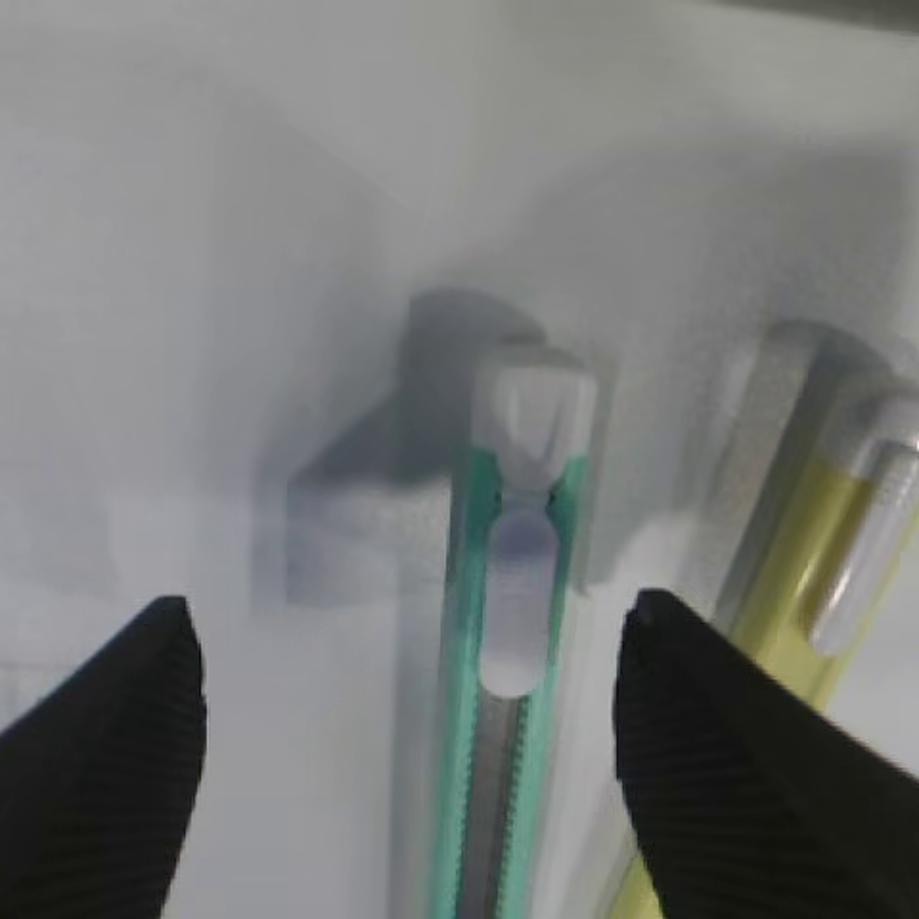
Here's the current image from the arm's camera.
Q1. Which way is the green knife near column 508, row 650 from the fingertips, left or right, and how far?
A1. right: 0.6 in

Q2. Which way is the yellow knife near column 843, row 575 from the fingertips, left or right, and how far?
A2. right: 2.3 in

